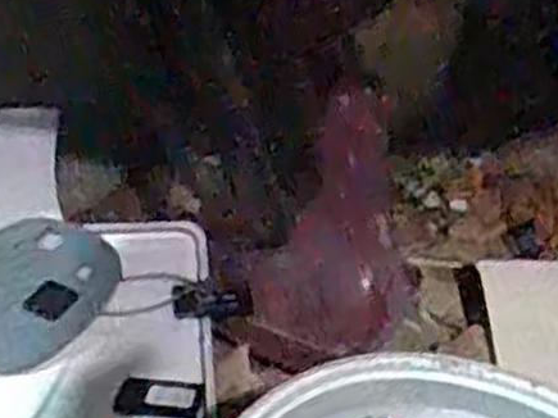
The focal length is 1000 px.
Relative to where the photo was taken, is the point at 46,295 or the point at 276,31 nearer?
the point at 46,295

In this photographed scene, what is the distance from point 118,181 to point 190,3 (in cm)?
29.1

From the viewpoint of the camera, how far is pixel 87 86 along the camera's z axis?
1.038 m

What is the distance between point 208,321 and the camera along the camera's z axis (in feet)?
3.094

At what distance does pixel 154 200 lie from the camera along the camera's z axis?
124.1 centimetres

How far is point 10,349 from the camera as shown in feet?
2.904

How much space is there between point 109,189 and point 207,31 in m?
0.266

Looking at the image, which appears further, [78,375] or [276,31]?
[276,31]

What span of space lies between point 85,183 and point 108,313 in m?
0.281

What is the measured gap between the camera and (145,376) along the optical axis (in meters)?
0.861

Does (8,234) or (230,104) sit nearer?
(8,234)

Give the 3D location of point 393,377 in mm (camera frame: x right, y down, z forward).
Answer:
(56, 82, 491)

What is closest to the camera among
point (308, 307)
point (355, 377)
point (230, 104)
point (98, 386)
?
point (355, 377)

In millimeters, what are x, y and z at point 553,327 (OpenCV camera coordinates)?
(272, 117, 1000)

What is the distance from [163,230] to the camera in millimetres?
1039

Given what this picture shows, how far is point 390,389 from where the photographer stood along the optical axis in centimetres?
49.1

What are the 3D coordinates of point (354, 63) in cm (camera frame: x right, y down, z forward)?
(8.3, -15.9, 109.6)

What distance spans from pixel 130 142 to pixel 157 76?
11.0cm

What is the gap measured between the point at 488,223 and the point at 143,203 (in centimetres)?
42.2

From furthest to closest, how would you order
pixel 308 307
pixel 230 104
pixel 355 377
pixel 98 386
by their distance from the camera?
pixel 230 104, pixel 308 307, pixel 98 386, pixel 355 377

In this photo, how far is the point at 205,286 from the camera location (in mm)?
976

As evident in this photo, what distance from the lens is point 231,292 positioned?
3.114 feet

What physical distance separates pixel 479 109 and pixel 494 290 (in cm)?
28.3
